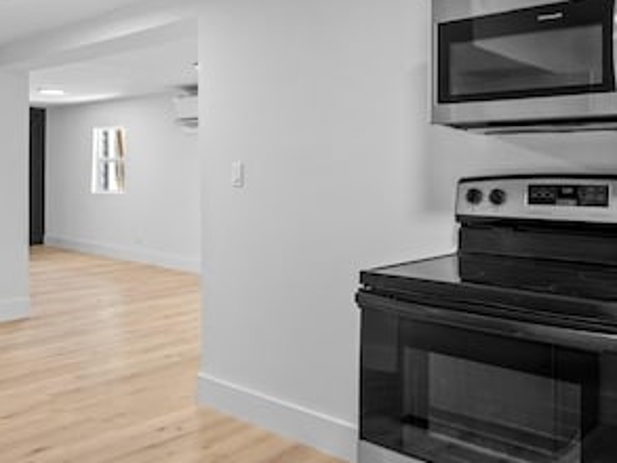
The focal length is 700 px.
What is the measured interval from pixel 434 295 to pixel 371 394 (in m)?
0.35

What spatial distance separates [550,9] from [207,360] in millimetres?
2406

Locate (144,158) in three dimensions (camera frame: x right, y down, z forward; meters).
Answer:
(-2.07, -0.93, 8.77)

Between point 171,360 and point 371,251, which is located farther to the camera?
point 171,360

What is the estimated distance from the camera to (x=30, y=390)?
3.84 metres

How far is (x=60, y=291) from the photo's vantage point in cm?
677

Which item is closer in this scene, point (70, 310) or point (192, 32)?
point (192, 32)

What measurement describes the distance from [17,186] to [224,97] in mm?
2853

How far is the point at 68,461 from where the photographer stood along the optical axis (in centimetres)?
293

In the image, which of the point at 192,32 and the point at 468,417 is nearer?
the point at 468,417

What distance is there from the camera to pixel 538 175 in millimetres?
2244

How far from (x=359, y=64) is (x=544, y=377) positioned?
1553 mm

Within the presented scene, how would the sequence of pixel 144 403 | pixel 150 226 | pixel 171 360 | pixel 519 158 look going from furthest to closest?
pixel 150 226, pixel 171 360, pixel 144 403, pixel 519 158

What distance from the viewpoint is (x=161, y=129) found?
27.9 feet

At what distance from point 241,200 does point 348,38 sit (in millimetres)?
952

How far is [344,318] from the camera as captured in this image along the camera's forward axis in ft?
9.58

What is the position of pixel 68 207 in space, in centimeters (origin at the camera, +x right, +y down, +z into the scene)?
(-350, -37, 1019)

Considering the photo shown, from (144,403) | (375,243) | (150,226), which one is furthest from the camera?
(150,226)

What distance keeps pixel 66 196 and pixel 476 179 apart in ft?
29.0

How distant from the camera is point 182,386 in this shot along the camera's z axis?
3868 millimetres

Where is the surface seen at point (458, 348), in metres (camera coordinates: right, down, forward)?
(0.38, 0.29, 1.79)

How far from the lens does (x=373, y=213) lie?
9.14ft

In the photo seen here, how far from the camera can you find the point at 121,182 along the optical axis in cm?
925
